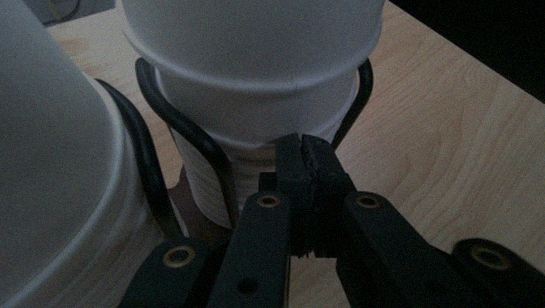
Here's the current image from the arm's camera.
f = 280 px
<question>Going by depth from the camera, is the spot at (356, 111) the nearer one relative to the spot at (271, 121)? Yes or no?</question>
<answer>No.</answer>
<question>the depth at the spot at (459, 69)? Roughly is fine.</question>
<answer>34 cm.</answer>
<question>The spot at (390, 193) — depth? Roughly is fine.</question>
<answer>24 cm.</answer>
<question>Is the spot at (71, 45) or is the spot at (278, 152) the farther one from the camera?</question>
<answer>The spot at (71, 45).</answer>
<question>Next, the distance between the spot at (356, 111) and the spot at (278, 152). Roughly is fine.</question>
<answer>7 cm.</answer>
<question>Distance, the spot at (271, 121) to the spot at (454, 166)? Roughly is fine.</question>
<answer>25 cm.</answer>
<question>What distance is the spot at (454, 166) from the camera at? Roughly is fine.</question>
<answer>26 cm.</answer>
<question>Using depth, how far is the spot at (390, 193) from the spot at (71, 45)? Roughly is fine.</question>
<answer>35 cm.</answer>
